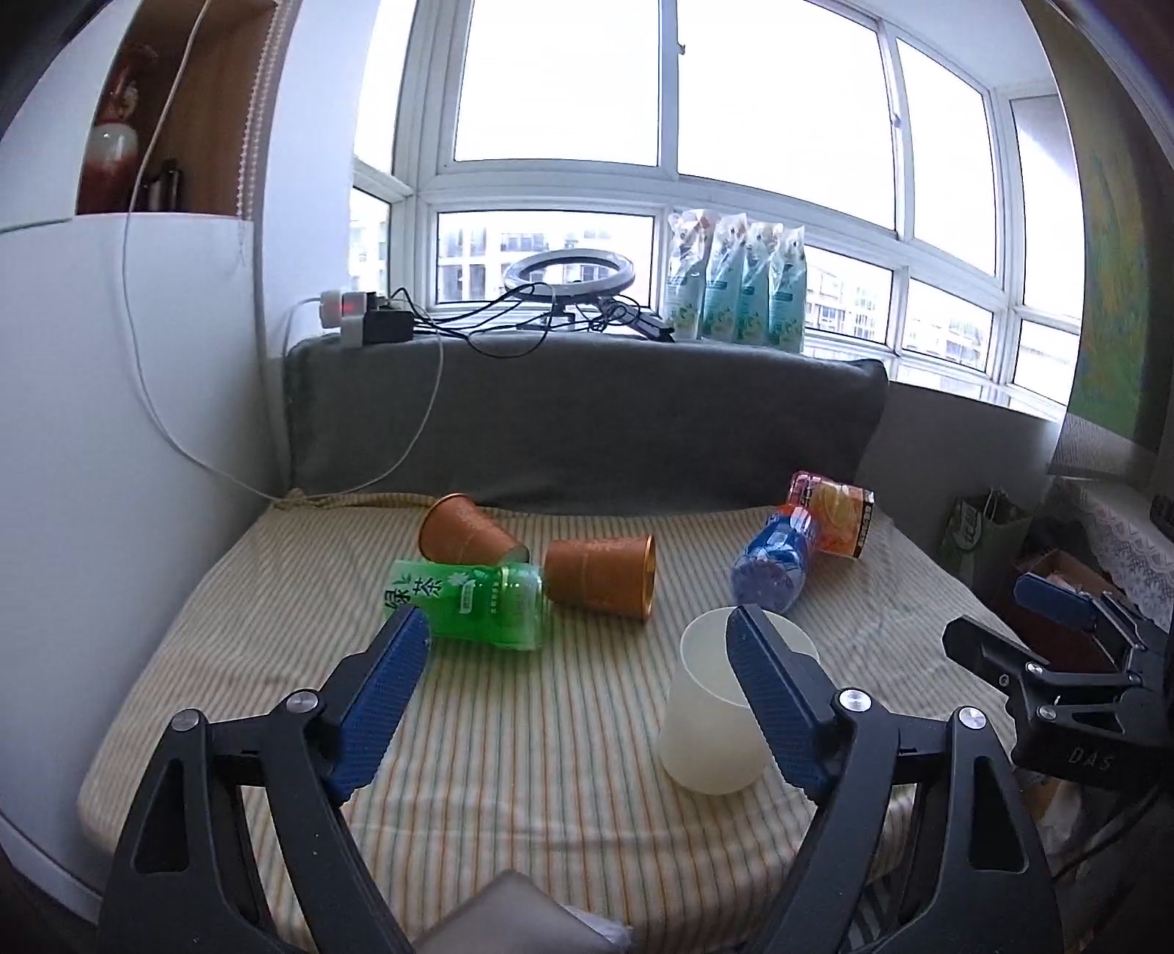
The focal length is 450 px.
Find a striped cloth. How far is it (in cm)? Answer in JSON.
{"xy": [519, 759], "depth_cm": 24.0}
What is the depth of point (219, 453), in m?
0.429
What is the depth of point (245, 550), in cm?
40.9
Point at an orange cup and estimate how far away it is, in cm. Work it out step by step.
Position in the image: (593, 574)
Endpoints: (599, 539), (599, 611)
Apparent span = 611 - 539 = 72 px
Physical span ≈ 5.8 cm
Depth = focal length · physical span / apparent span = 450 · 5.8 / 72 = 36.2 cm
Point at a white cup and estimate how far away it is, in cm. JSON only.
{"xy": [711, 746], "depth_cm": 19.7}
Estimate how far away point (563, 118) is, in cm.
99.5
